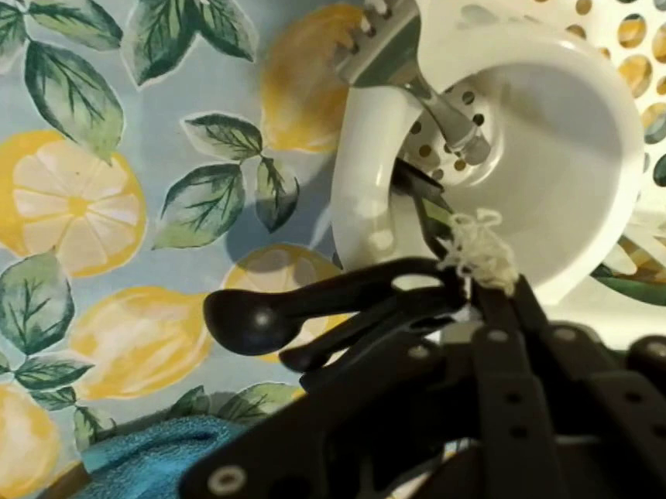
Measured from the camera, the farther of the surface at (48,491) and the surface at (23,182) is the surface at (48,491).
In camera coordinates, the metal fork at (396,49) has a depth of 160 millimeters.
The surface at (155,64) sits 274 millimeters from the camera.
Given the surface at (410,107) and the surface at (109,380), the farther one from the lens is the surface at (109,380).
Judging by eye, the surface at (77,428) is 353 millimeters from the camera.
The surface at (233,425) lies at roughly 346 millimeters from the camera.
